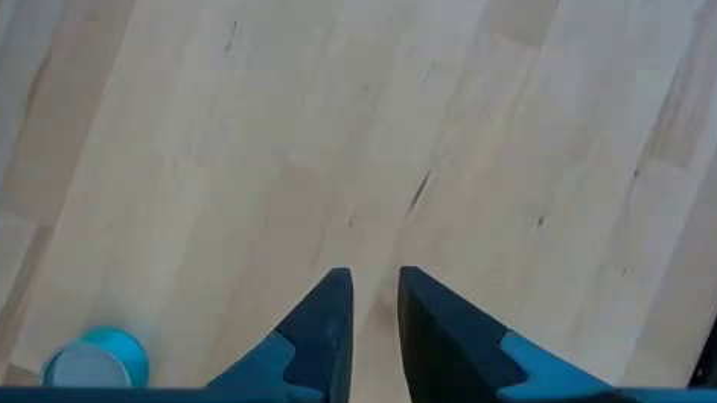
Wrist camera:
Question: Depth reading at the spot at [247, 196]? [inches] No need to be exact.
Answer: 14 inches

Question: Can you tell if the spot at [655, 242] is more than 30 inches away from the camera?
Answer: no

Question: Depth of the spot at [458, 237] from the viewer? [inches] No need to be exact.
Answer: 14 inches

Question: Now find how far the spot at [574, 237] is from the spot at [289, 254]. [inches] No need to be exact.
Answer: 8 inches

